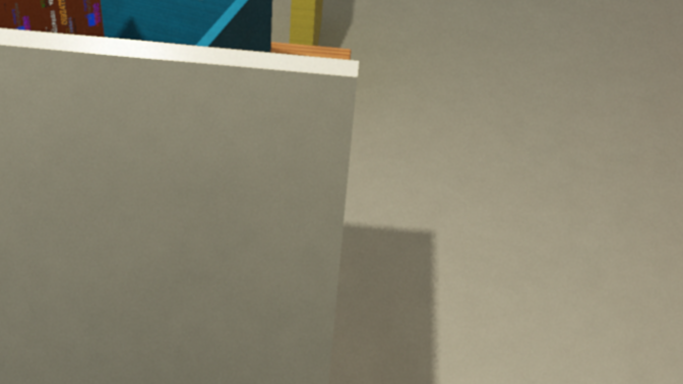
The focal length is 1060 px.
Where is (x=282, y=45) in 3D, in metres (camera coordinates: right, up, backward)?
(-0.095, 0.234, -1.689)

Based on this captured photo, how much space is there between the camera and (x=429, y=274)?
251.8cm

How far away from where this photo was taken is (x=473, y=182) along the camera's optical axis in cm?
279.7

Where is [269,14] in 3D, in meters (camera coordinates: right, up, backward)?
(-0.098, 0.244, -1.458)

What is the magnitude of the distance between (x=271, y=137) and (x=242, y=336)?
8.50 inches

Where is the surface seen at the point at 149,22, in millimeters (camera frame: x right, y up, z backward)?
(-276, 244, -1530)

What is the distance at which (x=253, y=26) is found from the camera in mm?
1407

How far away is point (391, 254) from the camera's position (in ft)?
8.409

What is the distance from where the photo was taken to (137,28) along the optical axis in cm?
154.4

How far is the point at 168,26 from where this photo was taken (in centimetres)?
152.3

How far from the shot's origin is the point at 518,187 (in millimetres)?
2794

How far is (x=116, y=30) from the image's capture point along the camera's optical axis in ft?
5.117

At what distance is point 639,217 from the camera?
273.3 cm
